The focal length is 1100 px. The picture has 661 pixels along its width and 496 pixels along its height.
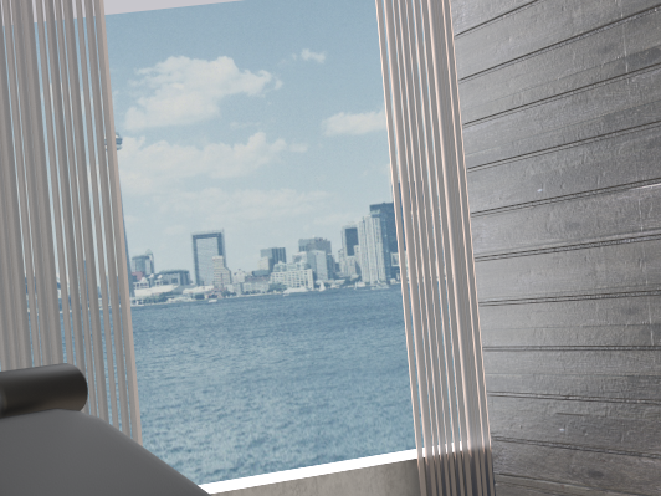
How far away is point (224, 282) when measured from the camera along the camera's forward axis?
106 ft

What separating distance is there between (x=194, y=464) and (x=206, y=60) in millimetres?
11937

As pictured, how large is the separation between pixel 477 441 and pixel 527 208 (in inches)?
41.7

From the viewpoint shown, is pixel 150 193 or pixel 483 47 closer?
pixel 483 47

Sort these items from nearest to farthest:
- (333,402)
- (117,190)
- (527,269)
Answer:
(527,269), (117,190), (333,402)

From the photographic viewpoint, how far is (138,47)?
32731 millimetres

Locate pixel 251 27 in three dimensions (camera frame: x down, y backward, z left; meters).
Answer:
(-6.47, -32.69, 2.34)

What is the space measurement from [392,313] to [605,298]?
29.7 meters

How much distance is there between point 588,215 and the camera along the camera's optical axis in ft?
8.95

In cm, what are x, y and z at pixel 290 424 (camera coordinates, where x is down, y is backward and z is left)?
(518, -3216, 119)

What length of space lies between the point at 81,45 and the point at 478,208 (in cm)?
121

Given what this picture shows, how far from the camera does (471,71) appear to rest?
10.2 ft

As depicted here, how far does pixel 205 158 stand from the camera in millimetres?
32529

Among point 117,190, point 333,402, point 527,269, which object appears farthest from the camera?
point 333,402

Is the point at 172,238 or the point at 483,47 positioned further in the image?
the point at 172,238

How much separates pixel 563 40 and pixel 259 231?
2977cm

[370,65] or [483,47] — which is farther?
[370,65]

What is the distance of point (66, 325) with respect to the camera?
301cm

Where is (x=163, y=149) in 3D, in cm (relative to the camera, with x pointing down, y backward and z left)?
(-290, -3256, 495)

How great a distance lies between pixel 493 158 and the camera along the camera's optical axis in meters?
3.03

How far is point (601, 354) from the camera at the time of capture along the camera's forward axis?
271 cm

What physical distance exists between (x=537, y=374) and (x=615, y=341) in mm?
311

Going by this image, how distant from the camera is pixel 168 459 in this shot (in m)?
32.2
